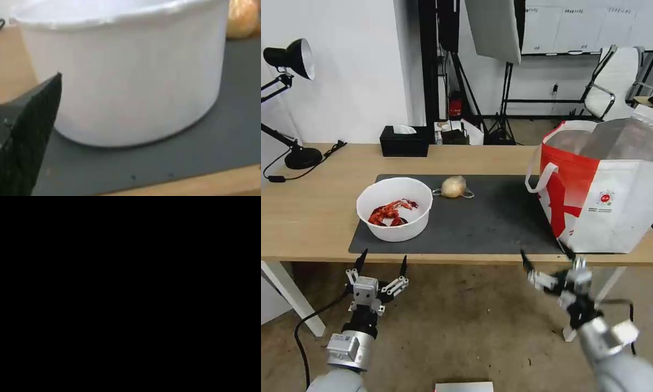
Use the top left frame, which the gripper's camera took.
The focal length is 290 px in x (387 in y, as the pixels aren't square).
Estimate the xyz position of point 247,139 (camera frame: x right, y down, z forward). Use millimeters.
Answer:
(102, 27, 245)

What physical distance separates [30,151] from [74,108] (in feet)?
0.479

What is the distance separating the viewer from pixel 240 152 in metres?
0.234

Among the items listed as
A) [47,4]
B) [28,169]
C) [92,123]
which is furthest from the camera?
[47,4]

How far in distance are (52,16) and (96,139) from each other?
0.524ft

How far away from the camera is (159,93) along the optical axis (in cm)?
23.7

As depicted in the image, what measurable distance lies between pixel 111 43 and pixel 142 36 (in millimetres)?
23

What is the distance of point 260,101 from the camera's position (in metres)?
0.288

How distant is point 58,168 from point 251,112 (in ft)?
0.608

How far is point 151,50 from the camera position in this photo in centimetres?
21.8

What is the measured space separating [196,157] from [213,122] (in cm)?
4.6

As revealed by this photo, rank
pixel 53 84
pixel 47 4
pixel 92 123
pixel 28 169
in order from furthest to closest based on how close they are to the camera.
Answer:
pixel 47 4
pixel 92 123
pixel 53 84
pixel 28 169

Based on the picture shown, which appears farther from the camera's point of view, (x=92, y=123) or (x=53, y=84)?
(x=92, y=123)

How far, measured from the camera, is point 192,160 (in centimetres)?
23.7

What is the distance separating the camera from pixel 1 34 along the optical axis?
2.505 feet

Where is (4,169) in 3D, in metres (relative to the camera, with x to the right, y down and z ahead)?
(-0.037, 0.016, 0.087)

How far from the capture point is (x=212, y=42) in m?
0.246

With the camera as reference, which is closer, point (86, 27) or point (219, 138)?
point (86, 27)

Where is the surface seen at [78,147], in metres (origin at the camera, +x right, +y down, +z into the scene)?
(-0.048, 0.035, 0.276)

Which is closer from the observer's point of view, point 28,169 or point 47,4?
point 28,169

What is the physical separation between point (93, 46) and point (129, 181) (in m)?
0.084

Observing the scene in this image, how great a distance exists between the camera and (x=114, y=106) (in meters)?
0.238

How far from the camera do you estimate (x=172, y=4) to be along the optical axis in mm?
203
